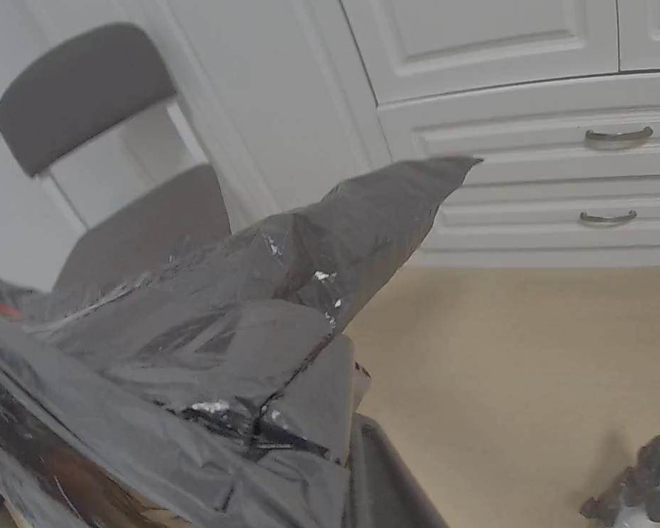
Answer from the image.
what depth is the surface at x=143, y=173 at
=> 101.2 cm
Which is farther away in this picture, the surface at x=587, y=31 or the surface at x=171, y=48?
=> the surface at x=171, y=48
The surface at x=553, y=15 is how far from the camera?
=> 40.0 cm
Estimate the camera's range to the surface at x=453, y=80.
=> 52.9 cm
